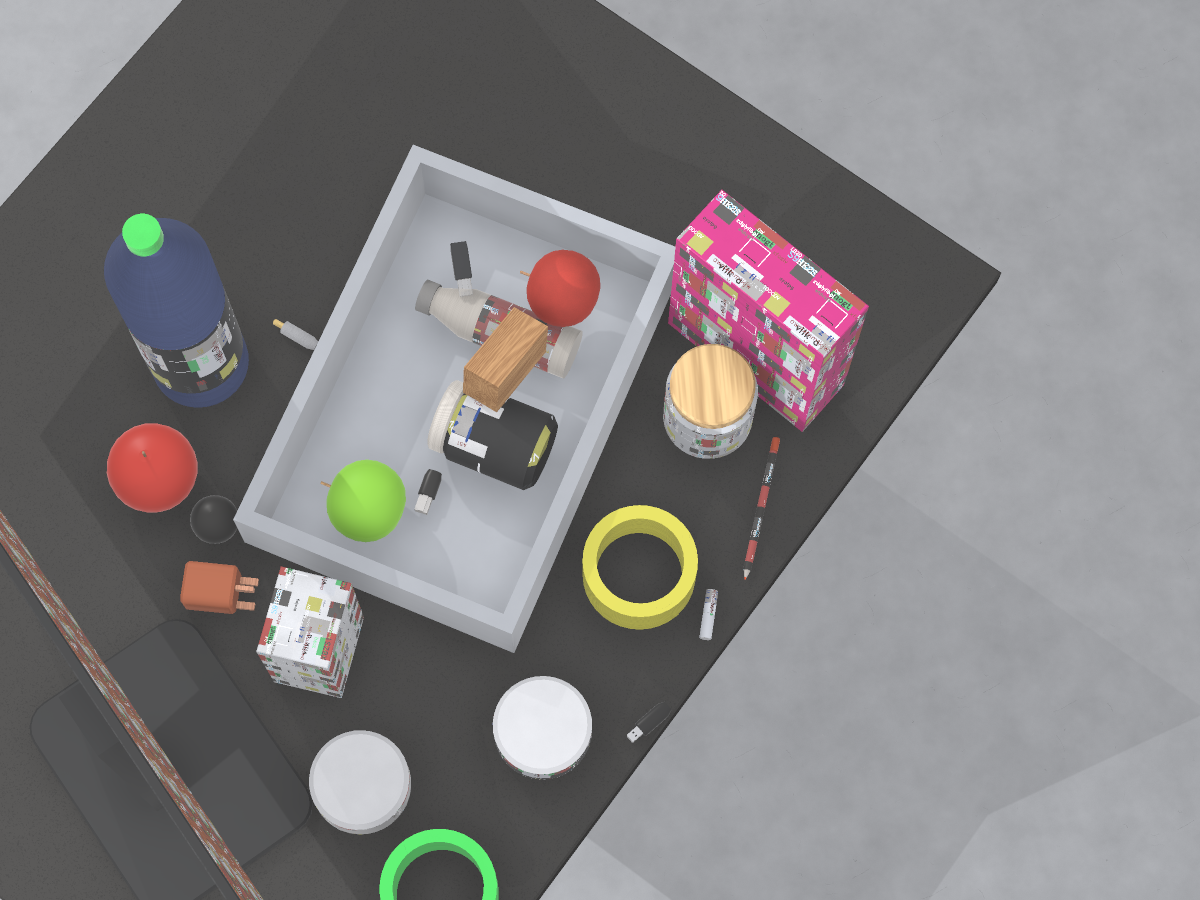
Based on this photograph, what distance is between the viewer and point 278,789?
210.4cm

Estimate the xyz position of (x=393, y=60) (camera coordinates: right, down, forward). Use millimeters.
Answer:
(-195, -368, 2318)

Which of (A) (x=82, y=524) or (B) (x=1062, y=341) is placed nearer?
(A) (x=82, y=524)

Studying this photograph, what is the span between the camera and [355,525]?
2121 mm

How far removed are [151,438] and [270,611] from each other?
21.1 centimetres

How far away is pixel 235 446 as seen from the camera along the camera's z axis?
2.21 m

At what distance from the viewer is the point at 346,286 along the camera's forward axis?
217.0 centimetres

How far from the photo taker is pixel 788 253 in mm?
2041

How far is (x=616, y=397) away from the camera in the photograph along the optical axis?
2.15 metres

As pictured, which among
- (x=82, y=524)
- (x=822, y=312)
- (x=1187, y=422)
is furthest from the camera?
(x=1187, y=422)

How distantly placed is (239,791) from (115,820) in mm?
108

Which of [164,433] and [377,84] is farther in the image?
[377,84]

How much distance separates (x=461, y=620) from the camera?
2111 mm

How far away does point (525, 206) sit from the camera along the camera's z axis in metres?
2.20

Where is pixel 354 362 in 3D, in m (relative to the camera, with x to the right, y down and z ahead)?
(-0.223, -0.079, 2.226)

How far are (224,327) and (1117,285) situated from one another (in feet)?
4.08

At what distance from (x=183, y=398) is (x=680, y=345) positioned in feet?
1.48
